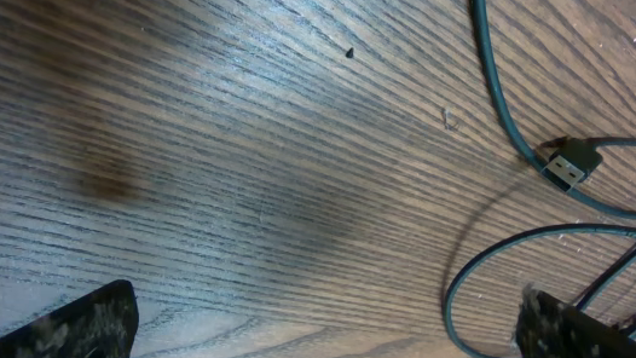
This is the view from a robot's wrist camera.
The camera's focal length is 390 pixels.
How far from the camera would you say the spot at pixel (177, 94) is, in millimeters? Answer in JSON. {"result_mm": 110}
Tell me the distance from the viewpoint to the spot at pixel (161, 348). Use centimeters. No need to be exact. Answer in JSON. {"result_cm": 14}
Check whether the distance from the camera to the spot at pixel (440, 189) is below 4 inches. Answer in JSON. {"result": false}
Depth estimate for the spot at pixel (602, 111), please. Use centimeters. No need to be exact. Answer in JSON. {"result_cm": 17}
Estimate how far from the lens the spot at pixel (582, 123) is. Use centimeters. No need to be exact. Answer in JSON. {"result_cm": 17}
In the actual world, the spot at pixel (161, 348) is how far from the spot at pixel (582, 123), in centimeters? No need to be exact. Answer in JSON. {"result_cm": 19}
